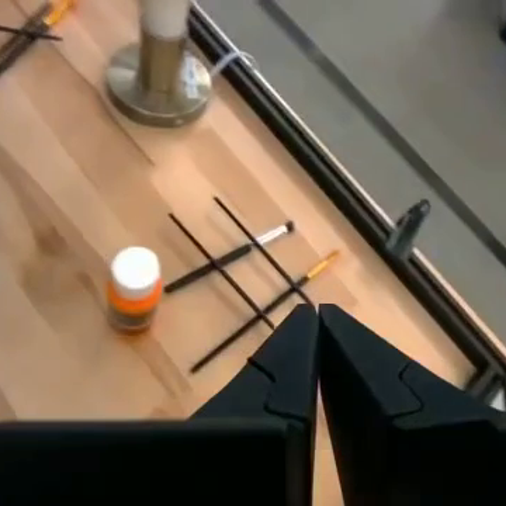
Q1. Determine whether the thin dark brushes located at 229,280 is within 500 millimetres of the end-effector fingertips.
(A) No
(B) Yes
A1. B

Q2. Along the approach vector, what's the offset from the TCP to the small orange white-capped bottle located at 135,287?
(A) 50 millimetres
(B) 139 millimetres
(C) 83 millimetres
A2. B

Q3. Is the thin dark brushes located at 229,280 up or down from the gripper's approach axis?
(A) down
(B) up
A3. A

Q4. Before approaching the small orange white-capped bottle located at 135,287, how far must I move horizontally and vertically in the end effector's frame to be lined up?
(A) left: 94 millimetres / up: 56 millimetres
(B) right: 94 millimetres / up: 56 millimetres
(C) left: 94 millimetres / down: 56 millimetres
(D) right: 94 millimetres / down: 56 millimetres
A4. C

